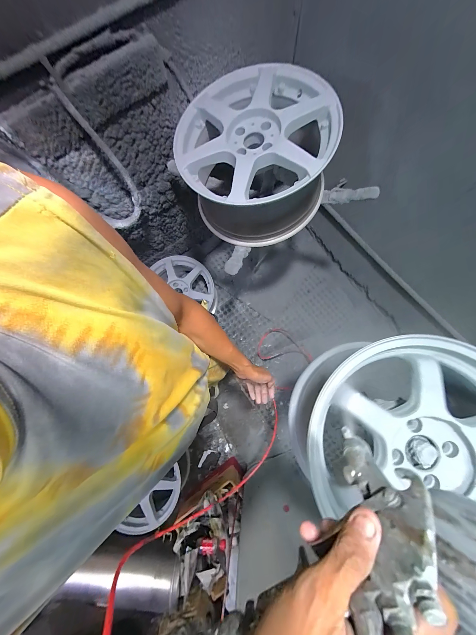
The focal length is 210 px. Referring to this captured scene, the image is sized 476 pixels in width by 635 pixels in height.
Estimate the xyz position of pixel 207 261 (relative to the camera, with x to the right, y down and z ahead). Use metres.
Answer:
(-0.229, -0.427, 1.598)

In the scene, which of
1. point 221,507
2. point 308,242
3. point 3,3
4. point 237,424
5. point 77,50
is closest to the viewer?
point 3,3

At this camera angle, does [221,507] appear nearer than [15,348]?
No

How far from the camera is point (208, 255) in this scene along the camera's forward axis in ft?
5.156

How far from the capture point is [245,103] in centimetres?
64.2

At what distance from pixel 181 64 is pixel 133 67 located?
0.252m

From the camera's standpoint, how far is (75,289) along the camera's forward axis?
157mm

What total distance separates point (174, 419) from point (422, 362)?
1.568 ft

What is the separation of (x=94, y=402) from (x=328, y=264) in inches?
63.02

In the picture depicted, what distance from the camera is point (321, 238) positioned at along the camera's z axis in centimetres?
142.4

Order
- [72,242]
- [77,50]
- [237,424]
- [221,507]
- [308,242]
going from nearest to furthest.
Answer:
[72,242] < [77,50] < [221,507] < [237,424] < [308,242]

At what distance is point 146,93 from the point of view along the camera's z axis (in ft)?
2.043

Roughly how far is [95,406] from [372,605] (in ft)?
0.740

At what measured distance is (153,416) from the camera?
24.3 cm

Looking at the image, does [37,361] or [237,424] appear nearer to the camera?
[37,361]

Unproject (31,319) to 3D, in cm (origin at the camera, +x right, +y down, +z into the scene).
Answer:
(-13.3, 0.1, 13.6)

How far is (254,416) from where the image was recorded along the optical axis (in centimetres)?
133.6

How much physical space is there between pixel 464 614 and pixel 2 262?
0.351 metres

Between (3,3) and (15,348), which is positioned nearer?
(15,348)

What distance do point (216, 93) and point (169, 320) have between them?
0.768 m

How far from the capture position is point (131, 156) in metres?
0.754

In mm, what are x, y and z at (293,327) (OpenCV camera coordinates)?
(376, 67, 1427)

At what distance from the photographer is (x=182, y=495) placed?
50.33 inches
